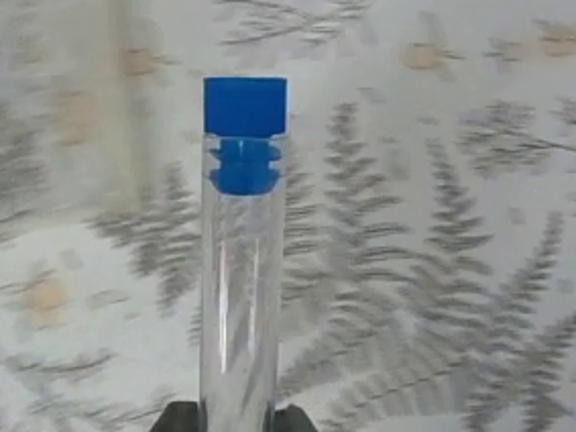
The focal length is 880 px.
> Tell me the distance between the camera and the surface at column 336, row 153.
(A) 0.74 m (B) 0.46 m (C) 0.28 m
(C)
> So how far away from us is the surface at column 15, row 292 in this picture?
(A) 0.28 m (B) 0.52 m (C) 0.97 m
(A)
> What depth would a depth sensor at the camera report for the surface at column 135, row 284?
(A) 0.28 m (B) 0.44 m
(A)
